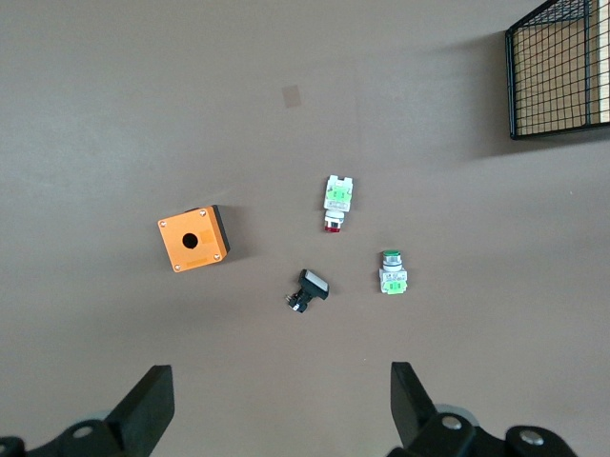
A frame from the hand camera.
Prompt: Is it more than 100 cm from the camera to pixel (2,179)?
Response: No

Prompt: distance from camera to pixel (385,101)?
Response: Approx. 54.3 cm

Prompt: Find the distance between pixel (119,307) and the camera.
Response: Approx. 59.1 cm

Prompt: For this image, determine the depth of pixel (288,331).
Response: Approx. 60.3 cm

